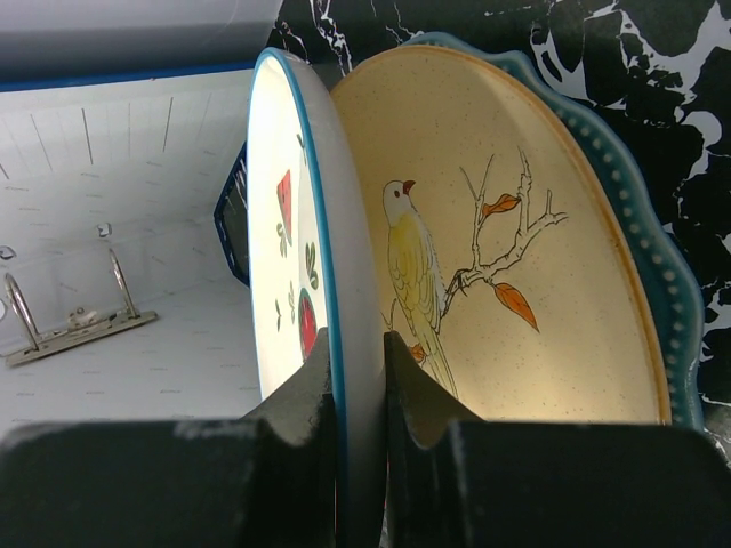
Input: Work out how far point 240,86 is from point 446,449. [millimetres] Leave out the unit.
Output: 287
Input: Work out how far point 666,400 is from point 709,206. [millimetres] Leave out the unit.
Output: 54
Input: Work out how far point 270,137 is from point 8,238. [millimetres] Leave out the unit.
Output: 294
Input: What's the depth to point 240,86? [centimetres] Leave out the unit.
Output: 27.7
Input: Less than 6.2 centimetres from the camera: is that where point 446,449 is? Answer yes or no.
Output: Yes
